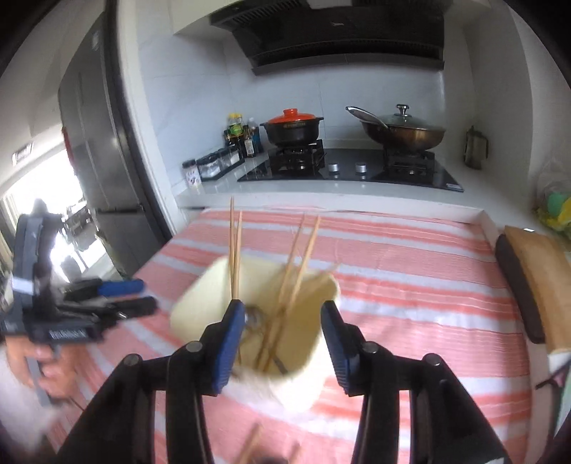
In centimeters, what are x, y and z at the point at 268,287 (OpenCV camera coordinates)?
(-1.7, 5.2, 27.4)

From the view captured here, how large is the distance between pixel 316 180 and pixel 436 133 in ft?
1.457

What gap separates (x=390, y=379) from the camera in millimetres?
56

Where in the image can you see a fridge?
(97,150)

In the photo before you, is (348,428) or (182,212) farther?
(182,212)

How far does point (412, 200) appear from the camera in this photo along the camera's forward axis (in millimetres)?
475

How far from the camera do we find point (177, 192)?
2.564 feet

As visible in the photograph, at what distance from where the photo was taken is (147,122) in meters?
0.572

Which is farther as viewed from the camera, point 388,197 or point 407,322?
point 388,197

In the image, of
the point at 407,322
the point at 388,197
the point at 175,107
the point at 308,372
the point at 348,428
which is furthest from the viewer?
the point at 175,107

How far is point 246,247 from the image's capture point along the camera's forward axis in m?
0.503

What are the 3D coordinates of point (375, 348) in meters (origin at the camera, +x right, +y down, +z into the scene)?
(0.037, 0.040, 0.074)

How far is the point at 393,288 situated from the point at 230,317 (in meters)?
0.324

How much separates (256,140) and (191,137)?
364 mm

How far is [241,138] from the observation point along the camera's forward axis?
1.003 m

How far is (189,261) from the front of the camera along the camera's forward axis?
0.498 meters

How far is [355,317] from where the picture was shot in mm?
310

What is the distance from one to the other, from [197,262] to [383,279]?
1.316 feet
